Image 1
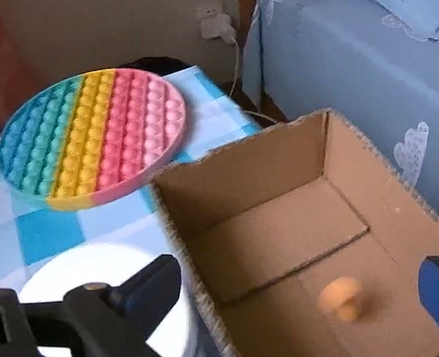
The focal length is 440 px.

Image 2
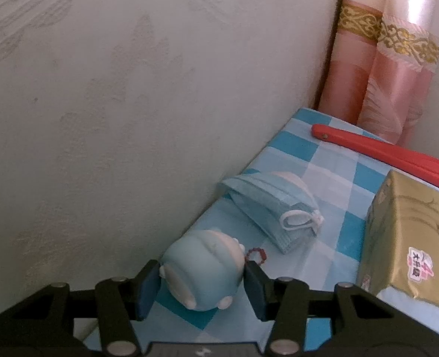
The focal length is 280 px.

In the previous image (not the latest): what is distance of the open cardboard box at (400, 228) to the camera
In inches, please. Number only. 10.6
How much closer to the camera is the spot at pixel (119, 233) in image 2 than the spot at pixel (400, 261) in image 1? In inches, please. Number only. 5.6
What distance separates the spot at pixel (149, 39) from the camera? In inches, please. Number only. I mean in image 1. 47.8
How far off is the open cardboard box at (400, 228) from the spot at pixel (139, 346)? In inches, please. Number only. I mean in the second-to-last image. 9.1
